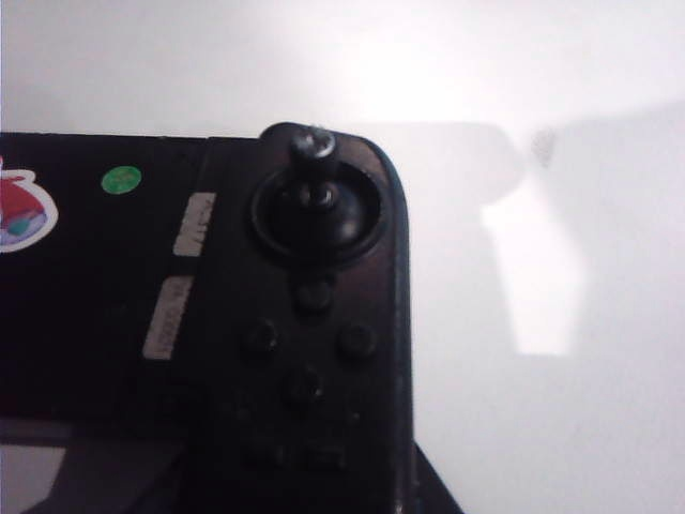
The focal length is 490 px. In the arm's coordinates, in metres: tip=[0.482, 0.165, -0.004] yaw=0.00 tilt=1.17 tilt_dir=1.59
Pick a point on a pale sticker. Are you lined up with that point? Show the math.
Pale sticker: at (163, 332)
Going straight down, the gripper lands at: (303, 445)
Gap right in the picture ≈ -0.030 m
Gap up in the picture ≈ 0.020 m
Picture right, in the arm's axes = (cos(yaw), sin(yaw)) = (cos(0.00), sin(0.00)) = (1.000, 0.000)
Picture up, in the arm's axes = (-sin(yaw), cos(yaw)) = (0.000, 1.000)
Move = gap right · picture right + gap up · picture up = -0.030 · (1.000, 0.000) + 0.020 · (0.000, 1.000) = (-0.030, 0.020) m
Goal = tip + move = (0.482, 0.165) + (-0.030, 0.020) = (0.452, 0.185) m
Distance to move = √((-0.030)² + 0.020²) = 0.036 m
Lined up (within 0.02 m)? 0.036 ≥ 0.02, so no
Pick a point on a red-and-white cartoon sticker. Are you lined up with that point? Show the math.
Red-and-white cartoon sticker: at (27, 206)
Going straight down, the gripper lands at: (303, 445)
Gap right in the picture ≈ -0.072 m
Gap up in the picture ≈ 0.054 m
Picture right, in the arm's axes = (cos(yaw), sin(yaw)) = (cos(0.00), sin(0.00)) = (1.000, 0.000)
Picture up, in the arm's axes = (-sin(yaw), cos(yaw)) = (0.000, 1.000)
Move = gap right · picture right + gap up · picture up = -0.072 · (1.000, 0.000) + 0.054 · (0.000, 1.000) = (-0.072, 0.054) m
Goal = tip + move = (0.482, 0.165) + (-0.072, 0.054) = (0.410, 0.219) m
Distance to move = √((-0.072)² + 0.054²) = 0.090 m
Lined up (within 0.02 m)? 0.090 ≥ 0.02, so no
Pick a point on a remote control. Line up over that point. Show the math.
Remote control: at (206, 291)
Going straight down, the gripper lands at: (303, 445)
Gap right in the picture ≈ -0.019 m
Gap up in the picture ≈ 0.025 m
Picture right, in the arm's axes = (cos(yaw), sin(yaw)) = (cos(0.00), sin(0.00)) = (1.000, 0.000)
Picture up, in the arm's axes = (-sin(yaw), cos(yaw)) = (0.000, 1.000)
Move = gap right · picture right + gap up · picture up = -0.019 · (1.000, 0.000) + 0.025 · (0.000, 1.000) = (-0.019, 0.025) m
Goal = tip + move = (0.482, 0.165) + (-0.019, 0.025) = (0.463, 0.190) m
Distance to move = √((-0.019)² + 0.025²) = 0.031 m
Lined up before moving (within 0.02 m)? 0.031 ≥ 0.02, so no
